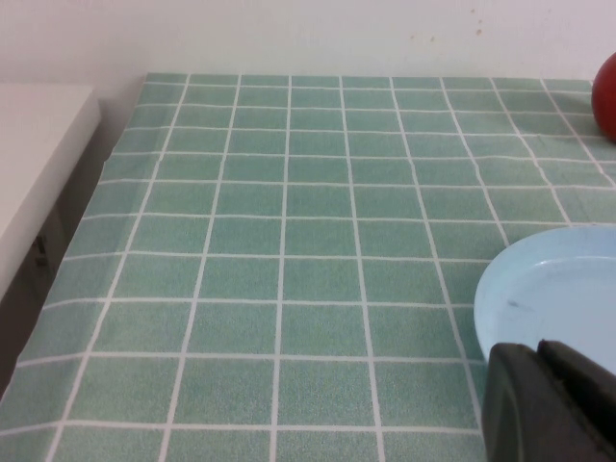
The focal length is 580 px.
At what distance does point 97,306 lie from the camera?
0.330 m

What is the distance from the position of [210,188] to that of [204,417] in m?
0.196

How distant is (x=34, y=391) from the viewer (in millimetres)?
284

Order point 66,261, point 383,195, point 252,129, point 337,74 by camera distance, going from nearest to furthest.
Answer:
1. point 66,261
2. point 383,195
3. point 252,129
4. point 337,74

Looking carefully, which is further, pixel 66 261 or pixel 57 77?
pixel 57 77

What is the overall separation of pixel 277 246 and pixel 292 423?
0.131 m

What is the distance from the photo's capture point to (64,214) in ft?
1.625

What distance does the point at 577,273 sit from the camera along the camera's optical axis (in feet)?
1.193

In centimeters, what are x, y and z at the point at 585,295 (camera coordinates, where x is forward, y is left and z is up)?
(35.0, -16.3, -3.5)

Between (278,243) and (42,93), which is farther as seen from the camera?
(42,93)

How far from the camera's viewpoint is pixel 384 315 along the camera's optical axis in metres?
0.332

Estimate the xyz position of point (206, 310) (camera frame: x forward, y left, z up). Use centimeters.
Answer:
(33.0, 5.9, -4.2)

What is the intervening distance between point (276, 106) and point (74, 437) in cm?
35.1

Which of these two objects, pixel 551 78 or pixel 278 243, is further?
pixel 551 78

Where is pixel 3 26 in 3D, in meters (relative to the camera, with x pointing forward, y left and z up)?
(0.548, 0.285, 0.196)

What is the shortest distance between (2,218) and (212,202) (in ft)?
0.434

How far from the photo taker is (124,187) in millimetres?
425

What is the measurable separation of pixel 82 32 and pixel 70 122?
0.114 metres

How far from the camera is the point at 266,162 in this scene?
46.0 cm

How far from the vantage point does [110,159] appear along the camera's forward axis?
1.491ft

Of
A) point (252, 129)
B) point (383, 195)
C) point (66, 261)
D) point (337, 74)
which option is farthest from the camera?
point (337, 74)

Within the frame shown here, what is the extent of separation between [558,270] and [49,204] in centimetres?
35.4

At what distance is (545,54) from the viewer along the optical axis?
586 mm
